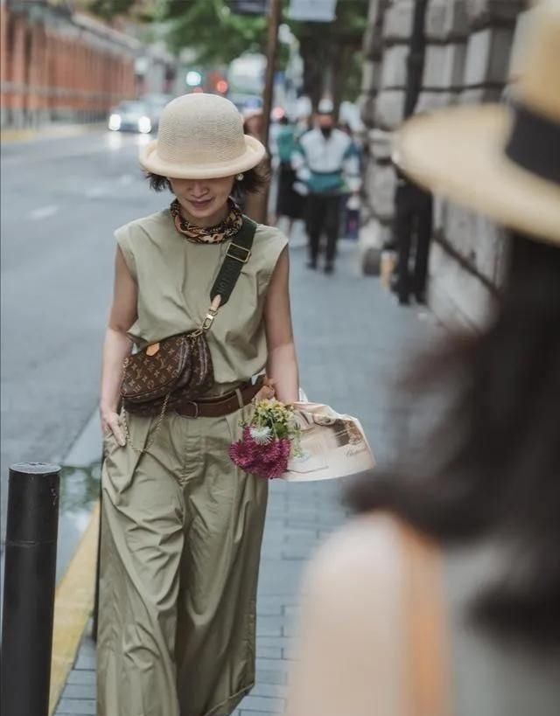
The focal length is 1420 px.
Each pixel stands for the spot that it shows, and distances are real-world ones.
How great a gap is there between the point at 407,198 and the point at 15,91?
50172 millimetres

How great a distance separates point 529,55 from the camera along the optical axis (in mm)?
1124

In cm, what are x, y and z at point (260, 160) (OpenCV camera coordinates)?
(-5, -53, 382)

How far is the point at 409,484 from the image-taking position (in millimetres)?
1186

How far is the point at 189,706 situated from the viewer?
3.96m

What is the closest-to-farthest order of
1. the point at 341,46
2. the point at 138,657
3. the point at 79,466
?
the point at 138,657 → the point at 79,466 → the point at 341,46

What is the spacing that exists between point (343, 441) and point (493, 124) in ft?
7.94

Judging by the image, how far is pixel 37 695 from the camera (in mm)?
3504

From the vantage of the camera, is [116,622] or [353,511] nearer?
[353,511]

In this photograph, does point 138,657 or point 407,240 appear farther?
point 407,240

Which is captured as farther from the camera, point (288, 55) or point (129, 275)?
point (288, 55)

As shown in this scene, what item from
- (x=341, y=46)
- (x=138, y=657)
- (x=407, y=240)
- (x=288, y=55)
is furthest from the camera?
(x=288, y=55)

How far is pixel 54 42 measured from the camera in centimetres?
7338

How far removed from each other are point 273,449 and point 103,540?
0.54 meters

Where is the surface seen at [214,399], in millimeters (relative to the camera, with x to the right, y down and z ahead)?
(-172, 109, 3742)

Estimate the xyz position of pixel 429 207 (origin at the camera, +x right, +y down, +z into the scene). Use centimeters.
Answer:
(142, -143, 1348)

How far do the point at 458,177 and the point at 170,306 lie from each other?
255 cm

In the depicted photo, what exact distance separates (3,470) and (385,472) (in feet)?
19.7

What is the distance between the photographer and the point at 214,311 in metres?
3.68

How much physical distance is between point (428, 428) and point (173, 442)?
8.38 feet

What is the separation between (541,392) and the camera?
3.61ft

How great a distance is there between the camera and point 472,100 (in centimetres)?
1250

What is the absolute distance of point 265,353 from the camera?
3.85m
